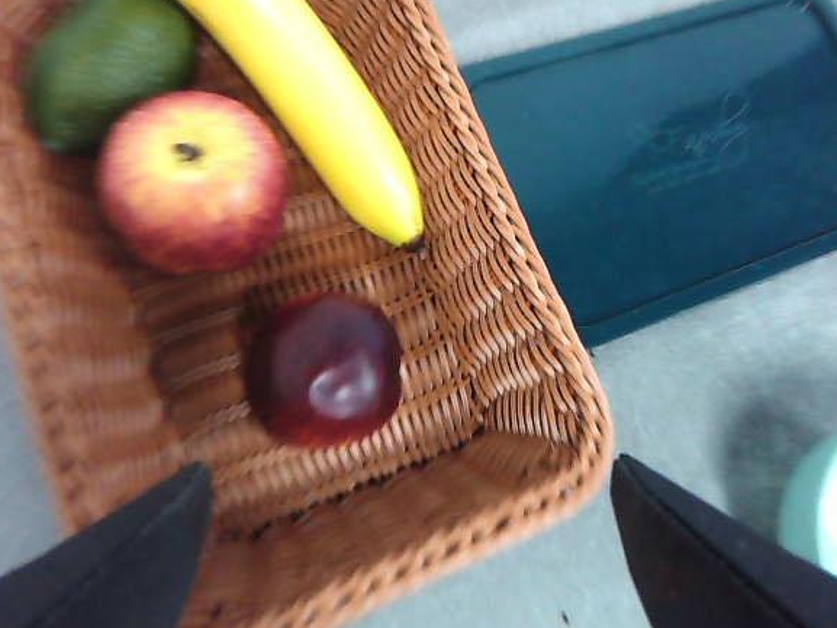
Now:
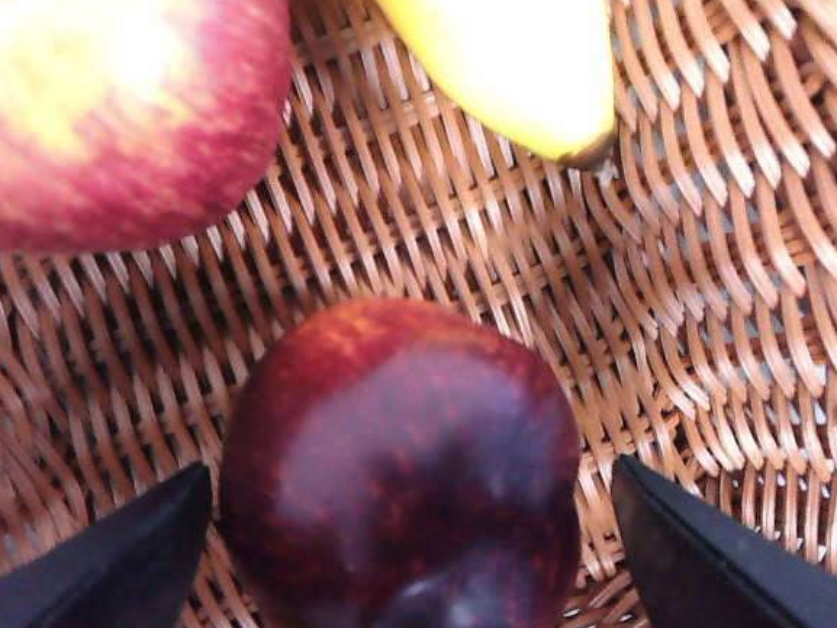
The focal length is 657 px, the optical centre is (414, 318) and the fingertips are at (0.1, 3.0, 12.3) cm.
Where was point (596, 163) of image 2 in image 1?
[418, 248]
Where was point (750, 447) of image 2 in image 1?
[498, 385]
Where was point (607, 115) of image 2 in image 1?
[419, 226]
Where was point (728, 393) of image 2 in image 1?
[487, 359]
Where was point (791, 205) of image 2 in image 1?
[490, 262]
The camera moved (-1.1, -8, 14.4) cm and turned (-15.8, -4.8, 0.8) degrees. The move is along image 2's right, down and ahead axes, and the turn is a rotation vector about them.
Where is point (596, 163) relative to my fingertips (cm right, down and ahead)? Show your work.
In image 1: (418, 248)
Lens distortion: small
Corrected for the turn = (418, 248) rotated by (15.8, 4.8, -0.8) degrees = (473, 53)
Disparity in x = 473 - 596 = -123 px
Pixels from centre = 473 - 414 = 59 px
Depth = (focal length * move right - pixels from centre * move ahead) / disparity = (657 * (-1.1) - 59 * 14.4) / (-123) = (-722.7 - 849.6) / (-123) = -1572.3 / (-123) = 12.8 cm
Right of the camera = (x - centre x) * depth / focal length = (596 - 414) * 12.8 / 657 = 3.5 cm
Down from the camera = (y - centre y) * depth / focal length = (163 - 318) * 12.8 / 657 = -3.0 cm
From the fingertips = (right, down, depth) - fingertips = (3.5, -3.0, 12.8) - (0.1, 3.0, 12.3) = (3.4, -6.0, 0.5) cm
Between the fingers? no
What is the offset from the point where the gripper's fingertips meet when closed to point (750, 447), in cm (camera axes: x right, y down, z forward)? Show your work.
In image 1: (498, 385)
Lens distortion: small
Corrected for the turn = (498, 385) rotated by (15.8, 4.8, -0.8) degrees = (556, 200)
Disparity in y = 200 - 447 = -247 px
Pixels from centre = 200 - 318 = -118 px
Depth = (focal length * move down - pixels from centre * move ahead) / disparity = (657 * (-8) - (-118) * 14.4) / (-247) = (-5256 - (-1699.2)) / (-247) = -3556.8 / (-247) = 14.4 cm
Right of the camera = (x - centre x) * depth / focal length = (750 - 414) * 14.4 / 657 = 7.4 cm
Down from the camera = (y - centre y) * depth / focal length = (447 - 318) * 14.4 / 657 = 2.8 cm
From the fingertips = (right, down, depth) - fingertips = (7.4, 2.8, 14.4) - (0.1, 3.0, 12.3) = (7.3, -0.2, 2.1) cm
Between the fingers? no
